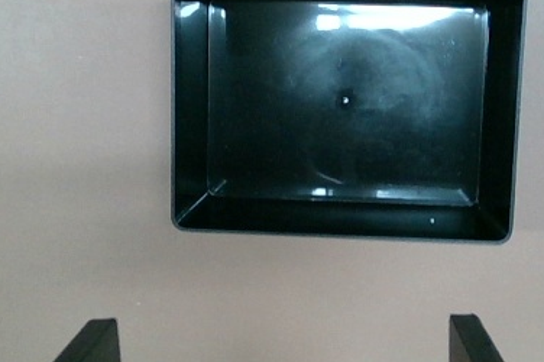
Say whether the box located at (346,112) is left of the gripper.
no
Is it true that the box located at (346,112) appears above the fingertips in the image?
yes
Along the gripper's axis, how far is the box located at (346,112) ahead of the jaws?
approx. 0.445 m
